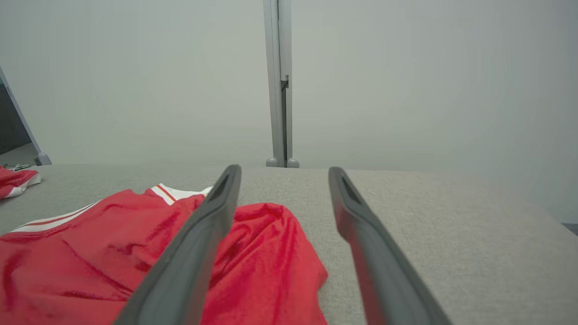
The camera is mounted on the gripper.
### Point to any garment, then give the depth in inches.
(252,267), 8.1in

